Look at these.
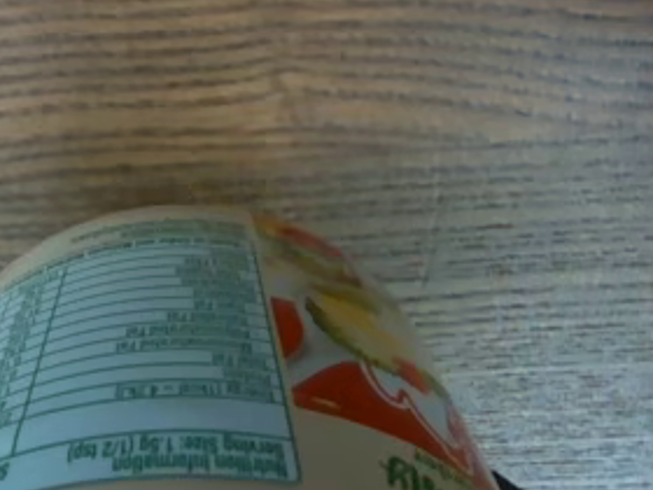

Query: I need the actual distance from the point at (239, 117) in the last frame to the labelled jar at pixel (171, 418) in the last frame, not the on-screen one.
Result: 2.9 inches.
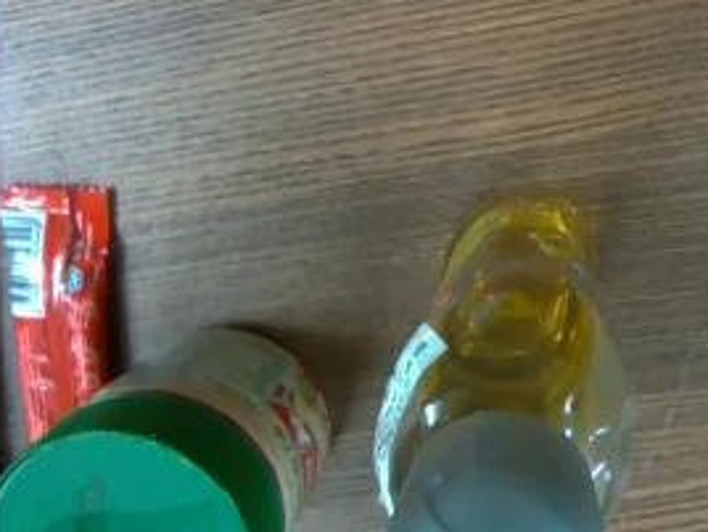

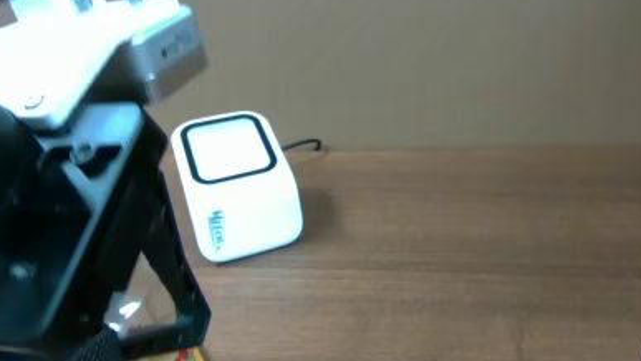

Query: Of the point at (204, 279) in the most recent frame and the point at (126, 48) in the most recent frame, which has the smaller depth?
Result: The point at (126, 48) in the most recent frame.
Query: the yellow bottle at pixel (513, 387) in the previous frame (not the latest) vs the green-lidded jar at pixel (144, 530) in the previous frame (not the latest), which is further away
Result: The green-lidded jar.
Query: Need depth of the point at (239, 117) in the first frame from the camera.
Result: 4.9 inches.
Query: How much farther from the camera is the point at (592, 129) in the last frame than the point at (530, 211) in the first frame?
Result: 17.1 inches.
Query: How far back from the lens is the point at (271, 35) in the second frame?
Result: 10.5 inches.
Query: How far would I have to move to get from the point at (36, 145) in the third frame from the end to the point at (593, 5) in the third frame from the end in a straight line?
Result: 3.7 inches.
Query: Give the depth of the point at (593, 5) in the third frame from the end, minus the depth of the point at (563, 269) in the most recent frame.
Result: -10.6 inches.
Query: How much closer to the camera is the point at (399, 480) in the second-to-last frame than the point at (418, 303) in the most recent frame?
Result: 9.9 inches.
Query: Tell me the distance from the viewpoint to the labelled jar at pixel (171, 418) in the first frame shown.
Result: 2.4 inches.
